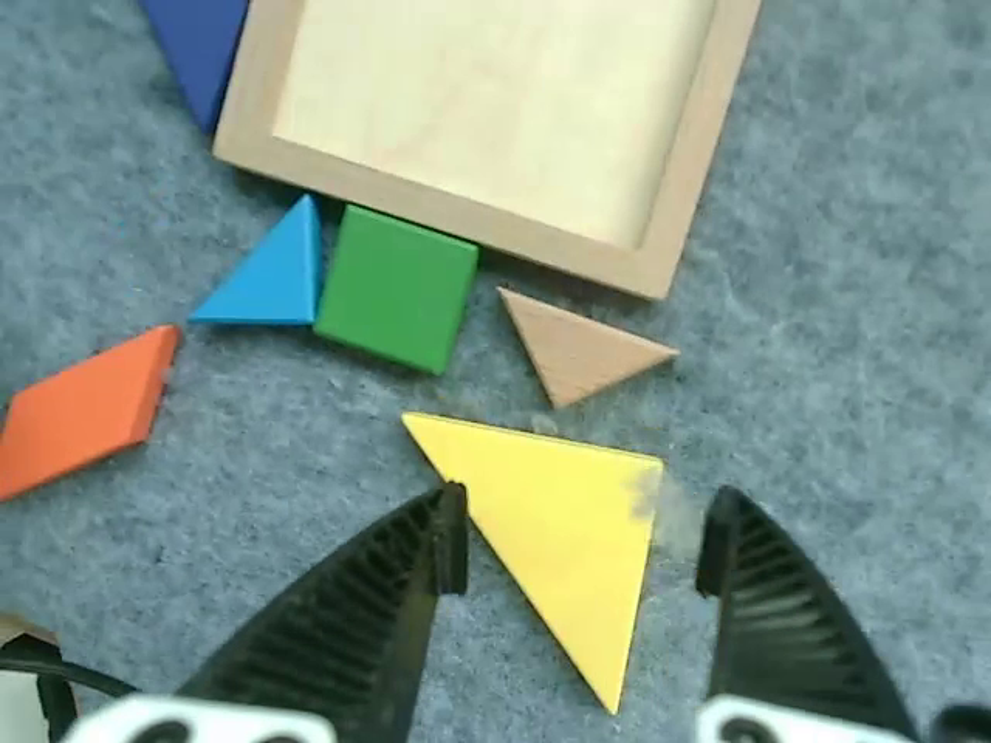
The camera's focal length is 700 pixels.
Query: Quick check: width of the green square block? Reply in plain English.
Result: Around 0.035 meters, I'd say.
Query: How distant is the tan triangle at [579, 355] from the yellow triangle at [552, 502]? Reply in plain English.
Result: I'd say 0.039 meters.
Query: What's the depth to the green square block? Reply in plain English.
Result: Close to 0.176 meters.
